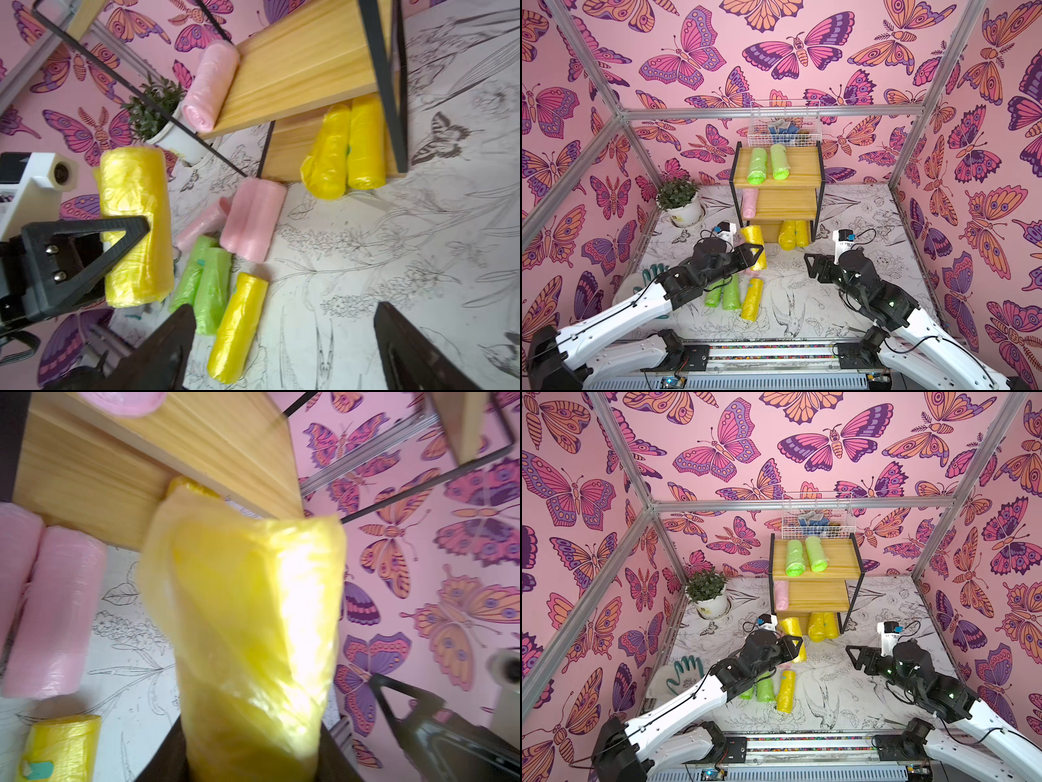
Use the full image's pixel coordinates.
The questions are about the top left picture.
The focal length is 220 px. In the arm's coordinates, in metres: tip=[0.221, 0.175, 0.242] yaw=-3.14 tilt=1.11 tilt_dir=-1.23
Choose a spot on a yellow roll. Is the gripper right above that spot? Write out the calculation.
Yellow roll: pixel (238, 324)
Going straight down, the gripper lands at: (395, 329)
Gap right in the picture ≈ -0.208 m
Gap up in the picture ≈ 0.004 m
Picture right, in the arm's axes = (cos(yaw), sin(yaw)) = (cos(-3.14), sin(-3.14)) = (-1.000, -0.002)
Picture up, in the arm's axes = (-sin(yaw), cos(yaw)) = (0.002, -1.000)
Move = gap right × picture right + gap up × picture up = -0.208 × (-1.000, -0.002) + 0.004 × (0.002, -1.000) = (0.208, -0.004) m
New position = tip + move = (0.221, 0.175) + (0.208, -0.004) = (0.429, 0.171) m
Distance to move = √(0.208² + (-0.004)²) = 0.208 m
Lined up (within 0.02 m)? 0.208 ≥ 0.02, so no
